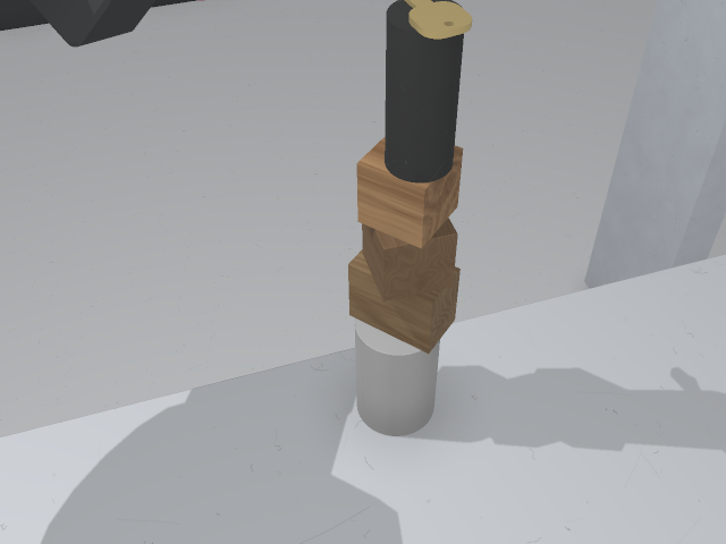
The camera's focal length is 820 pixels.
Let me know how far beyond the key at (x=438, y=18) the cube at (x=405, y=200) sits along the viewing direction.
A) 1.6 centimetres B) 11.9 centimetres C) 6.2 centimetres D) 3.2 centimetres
C) 6.2 centimetres
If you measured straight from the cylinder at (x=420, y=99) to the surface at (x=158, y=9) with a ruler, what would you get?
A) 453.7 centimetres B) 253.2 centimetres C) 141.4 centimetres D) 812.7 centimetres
B) 253.2 centimetres
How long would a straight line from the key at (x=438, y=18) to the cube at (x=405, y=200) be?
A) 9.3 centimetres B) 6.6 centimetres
A) 9.3 centimetres
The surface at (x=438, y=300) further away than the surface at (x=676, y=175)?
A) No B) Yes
A) No
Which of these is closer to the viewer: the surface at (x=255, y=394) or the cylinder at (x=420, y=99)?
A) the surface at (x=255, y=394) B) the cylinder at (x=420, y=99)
B) the cylinder at (x=420, y=99)
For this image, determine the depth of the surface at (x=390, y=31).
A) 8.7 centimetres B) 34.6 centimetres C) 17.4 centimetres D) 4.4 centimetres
B) 34.6 centimetres
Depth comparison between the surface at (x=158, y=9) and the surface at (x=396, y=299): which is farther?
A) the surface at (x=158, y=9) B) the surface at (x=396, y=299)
A) the surface at (x=158, y=9)
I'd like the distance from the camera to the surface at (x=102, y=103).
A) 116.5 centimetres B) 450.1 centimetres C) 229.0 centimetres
C) 229.0 centimetres
